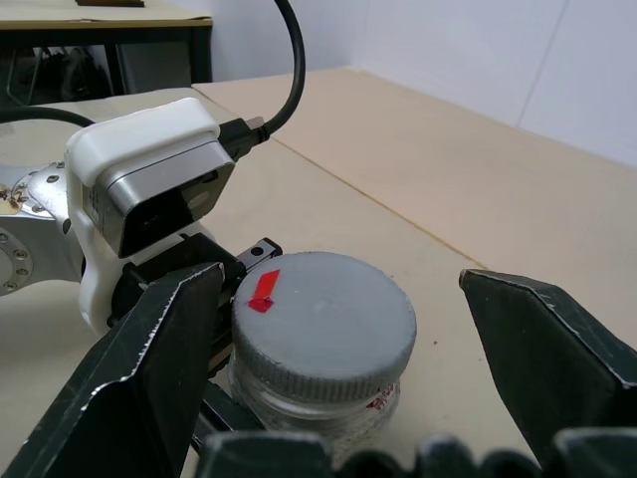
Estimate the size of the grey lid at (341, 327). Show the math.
True size ≈ 5.1 cm
Edges: (233, 327), (415, 327)
Apparent size = 415 − 233 = 182 px
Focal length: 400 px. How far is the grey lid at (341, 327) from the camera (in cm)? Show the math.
Depth = focal length × true size ÷ apparent size = 400 × 5.1 ÷ 182 = 11.2 cm
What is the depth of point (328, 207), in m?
0.394
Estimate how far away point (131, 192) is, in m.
0.111
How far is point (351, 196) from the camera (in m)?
0.414
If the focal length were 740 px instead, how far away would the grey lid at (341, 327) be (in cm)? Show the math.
Depth = focal length × true size ÷ apparent size = 740 × 5.1 ÷ 182 = 20.7 cm
